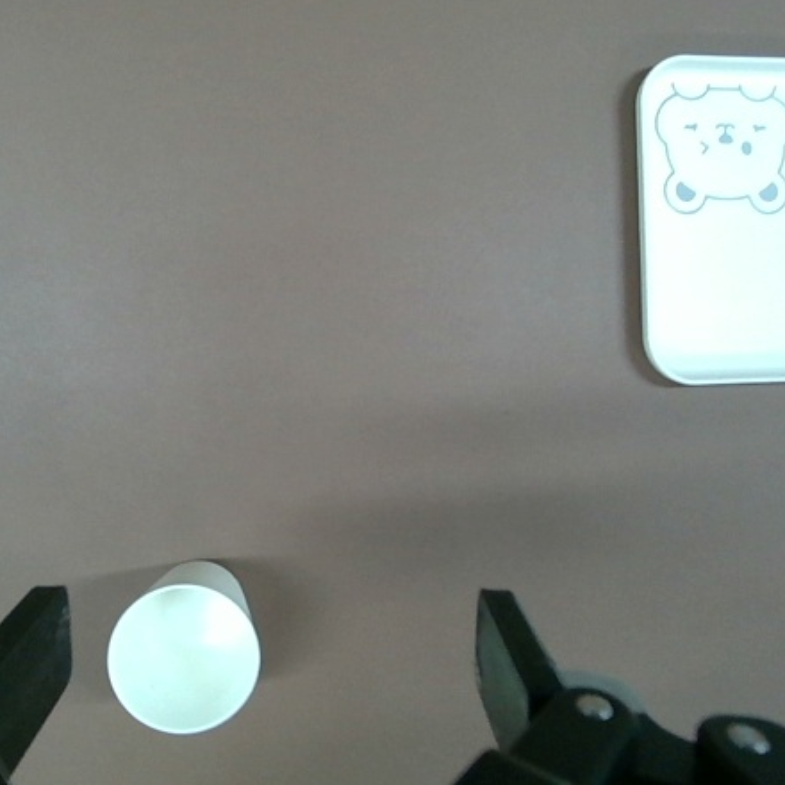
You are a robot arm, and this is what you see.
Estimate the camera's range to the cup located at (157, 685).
Looks like 13.2 in.
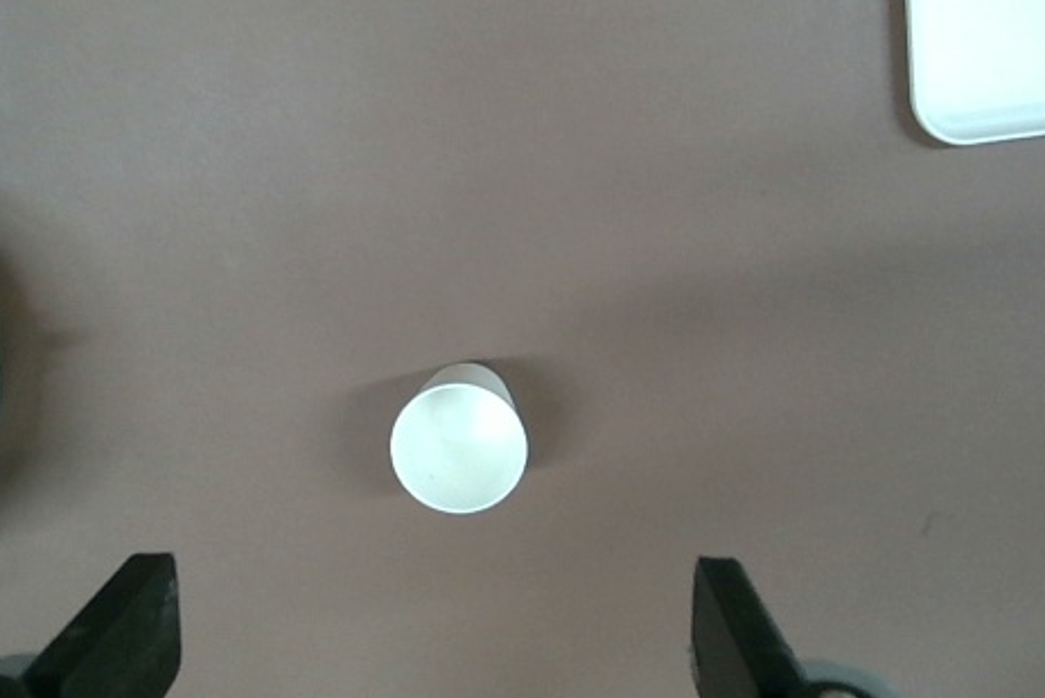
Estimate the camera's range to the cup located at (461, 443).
Looks like 19.2 in.
